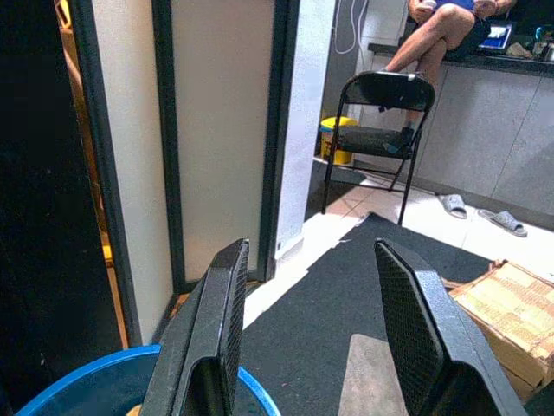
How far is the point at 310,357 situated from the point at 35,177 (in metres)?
0.919

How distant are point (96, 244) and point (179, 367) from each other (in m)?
0.413

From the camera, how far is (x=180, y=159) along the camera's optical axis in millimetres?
992

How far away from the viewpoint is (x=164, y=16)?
833 millimetres

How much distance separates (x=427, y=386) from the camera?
72 millimetres

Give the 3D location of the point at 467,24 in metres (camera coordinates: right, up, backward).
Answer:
(0.844, 0.799, -1.539)

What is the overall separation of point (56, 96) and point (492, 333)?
1070 millimetres

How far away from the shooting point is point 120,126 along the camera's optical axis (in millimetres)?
716

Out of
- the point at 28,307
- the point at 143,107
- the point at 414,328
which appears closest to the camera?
the point at 414,328

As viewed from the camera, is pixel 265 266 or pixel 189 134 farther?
pixel 265 266

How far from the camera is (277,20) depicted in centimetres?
92.6

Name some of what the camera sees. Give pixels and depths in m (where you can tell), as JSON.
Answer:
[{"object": "black folding chair", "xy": [381, 108]}, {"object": "person", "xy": [445, 30], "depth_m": 1.524}]

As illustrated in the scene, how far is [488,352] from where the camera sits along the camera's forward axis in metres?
0.069

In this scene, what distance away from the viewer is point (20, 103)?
31.3 cm

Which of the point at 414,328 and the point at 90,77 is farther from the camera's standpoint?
the point at 90,77

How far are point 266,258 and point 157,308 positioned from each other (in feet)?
1.377

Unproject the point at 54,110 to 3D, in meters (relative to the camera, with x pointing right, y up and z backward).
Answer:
(-0.216, 0.092, -0.337)

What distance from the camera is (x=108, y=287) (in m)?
0.462
